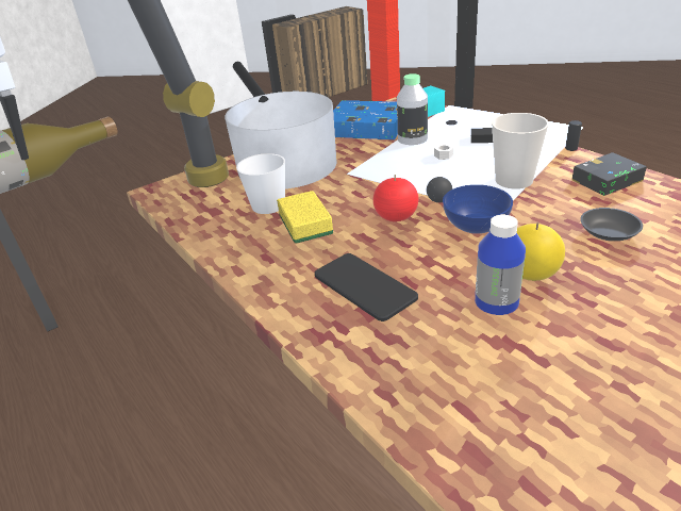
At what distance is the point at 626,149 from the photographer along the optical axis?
8.156ft

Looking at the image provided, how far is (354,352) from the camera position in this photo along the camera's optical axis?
0.66 meters

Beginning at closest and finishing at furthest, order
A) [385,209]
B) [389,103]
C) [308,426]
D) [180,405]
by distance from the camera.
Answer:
[385,209]
[389,103]
[308,426]
[180,405]

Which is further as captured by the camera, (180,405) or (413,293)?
(180,405)

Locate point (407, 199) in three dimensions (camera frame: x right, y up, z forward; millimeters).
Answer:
(101, 85, 851)

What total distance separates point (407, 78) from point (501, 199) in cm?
35.3

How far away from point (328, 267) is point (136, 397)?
0.97m

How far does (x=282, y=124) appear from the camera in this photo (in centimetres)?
114.9

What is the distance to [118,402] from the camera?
1504 millimetres

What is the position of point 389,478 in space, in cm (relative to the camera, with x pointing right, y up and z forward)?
(11.1, -49.8, 125.0)

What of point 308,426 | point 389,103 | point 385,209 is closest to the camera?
point 385,209

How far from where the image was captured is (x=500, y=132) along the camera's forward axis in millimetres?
895

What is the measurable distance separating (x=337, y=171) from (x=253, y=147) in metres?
0.17

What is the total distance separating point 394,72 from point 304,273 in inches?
76.63

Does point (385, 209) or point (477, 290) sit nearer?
point (477, 290)

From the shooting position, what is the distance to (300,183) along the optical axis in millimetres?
1019

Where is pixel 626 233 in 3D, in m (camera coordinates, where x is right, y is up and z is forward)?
(0.411, 0.031, 0.804)

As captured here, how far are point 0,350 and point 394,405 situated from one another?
1587 mm

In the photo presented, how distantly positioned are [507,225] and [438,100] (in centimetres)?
67.9

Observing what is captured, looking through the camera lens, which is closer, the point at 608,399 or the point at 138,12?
the point at 608,399

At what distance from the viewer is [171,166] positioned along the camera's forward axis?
9.032 feet

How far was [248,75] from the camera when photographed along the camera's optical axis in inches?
46.18

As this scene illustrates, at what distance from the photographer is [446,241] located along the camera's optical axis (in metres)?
0.83
